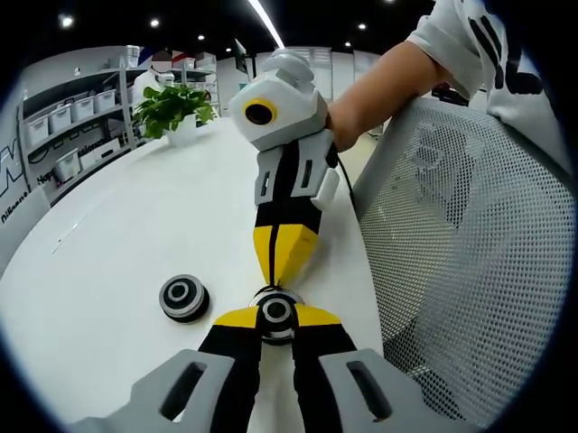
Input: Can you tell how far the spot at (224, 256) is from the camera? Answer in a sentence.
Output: It's 19 centimeters away.
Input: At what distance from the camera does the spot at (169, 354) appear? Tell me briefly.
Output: 10 centimeters or so.
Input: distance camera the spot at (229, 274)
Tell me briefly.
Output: Around 17 centimeters.
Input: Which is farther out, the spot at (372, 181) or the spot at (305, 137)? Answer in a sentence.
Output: It would be the spot at (372, 181).
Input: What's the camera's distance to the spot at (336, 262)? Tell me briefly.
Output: 18 centimeters from the camera.
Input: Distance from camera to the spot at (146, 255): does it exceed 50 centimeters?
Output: No
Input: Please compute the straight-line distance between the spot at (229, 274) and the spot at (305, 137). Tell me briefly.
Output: Close to 14 centimeters.
